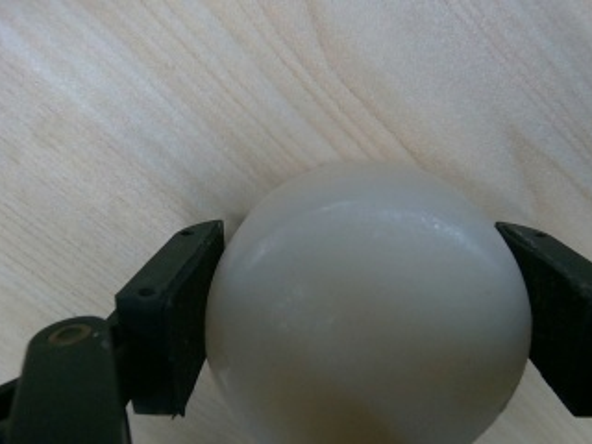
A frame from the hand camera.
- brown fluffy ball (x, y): No brown fluffy ball visible
- the spot at pixel (567,420) camera depth: 12.4cm
- white ball pixel: (367,306)
